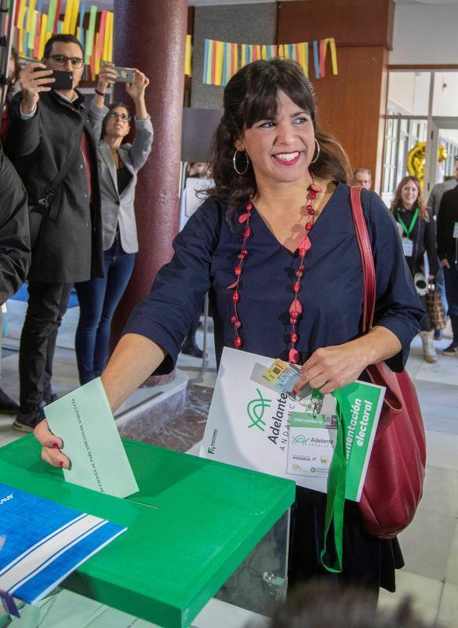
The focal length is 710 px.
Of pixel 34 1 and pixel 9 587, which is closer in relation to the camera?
pixel 9 587

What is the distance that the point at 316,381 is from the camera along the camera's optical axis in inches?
49.3

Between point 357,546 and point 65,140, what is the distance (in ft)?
7.73

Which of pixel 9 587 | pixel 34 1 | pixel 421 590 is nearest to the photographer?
pixel 9 587

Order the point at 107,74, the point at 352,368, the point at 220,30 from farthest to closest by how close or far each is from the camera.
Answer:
the point at 220,30 → the point at 107,74 → the point at 352,368

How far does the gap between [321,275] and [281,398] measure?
0.87ft

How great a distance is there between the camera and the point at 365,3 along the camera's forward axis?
28.1 feet

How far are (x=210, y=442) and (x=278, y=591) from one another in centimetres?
42

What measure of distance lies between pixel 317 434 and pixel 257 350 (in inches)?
8.7

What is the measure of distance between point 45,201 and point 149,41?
48.9 inches

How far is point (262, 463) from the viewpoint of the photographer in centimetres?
137

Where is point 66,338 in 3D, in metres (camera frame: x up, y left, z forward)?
(-0.21, 1.35, 5.93)

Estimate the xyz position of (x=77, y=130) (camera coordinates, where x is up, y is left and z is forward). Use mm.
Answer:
(833, 690, 3242)

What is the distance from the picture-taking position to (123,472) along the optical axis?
3.27 ft

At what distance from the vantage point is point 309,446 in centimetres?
135

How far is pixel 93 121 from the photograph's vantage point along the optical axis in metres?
3.73

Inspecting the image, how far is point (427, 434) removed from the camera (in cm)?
391

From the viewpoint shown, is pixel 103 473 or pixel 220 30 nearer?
pixel 103 473

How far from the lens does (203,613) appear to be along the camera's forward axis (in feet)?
3.21

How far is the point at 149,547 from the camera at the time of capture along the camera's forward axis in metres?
0.83

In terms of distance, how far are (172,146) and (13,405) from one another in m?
1.68

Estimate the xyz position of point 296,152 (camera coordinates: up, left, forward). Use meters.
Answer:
(0.33, -0.14, 1.47)

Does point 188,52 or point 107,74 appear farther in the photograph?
point 188,52
